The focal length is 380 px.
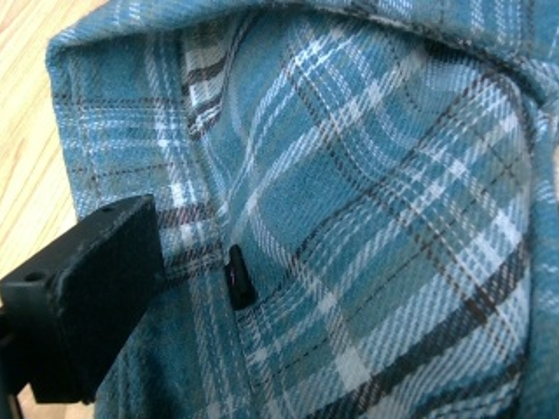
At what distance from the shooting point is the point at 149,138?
14.1 centimetres

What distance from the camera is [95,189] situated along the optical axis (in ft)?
0.406

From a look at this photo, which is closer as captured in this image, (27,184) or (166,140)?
(166,140)

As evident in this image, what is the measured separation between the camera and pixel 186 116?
153 millimetres

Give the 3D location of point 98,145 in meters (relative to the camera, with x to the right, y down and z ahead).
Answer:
(-0.059, -0.021, 0.128)

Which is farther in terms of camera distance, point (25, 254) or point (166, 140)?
point (25, 254)

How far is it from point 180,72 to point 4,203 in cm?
12.6

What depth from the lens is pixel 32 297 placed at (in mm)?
63

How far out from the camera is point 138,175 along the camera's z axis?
13.2 cm

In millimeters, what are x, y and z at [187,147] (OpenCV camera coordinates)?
(-35, -24, 149)

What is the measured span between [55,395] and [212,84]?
0.113 metres

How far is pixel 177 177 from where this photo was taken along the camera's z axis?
0.140 meters

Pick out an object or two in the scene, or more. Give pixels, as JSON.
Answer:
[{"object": "plaid cloth", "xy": [371, 201]}]

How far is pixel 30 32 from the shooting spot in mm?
220

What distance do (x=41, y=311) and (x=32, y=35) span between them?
0.217 meters

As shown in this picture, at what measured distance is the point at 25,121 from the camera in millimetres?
209

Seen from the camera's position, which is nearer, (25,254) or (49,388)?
(49,388)
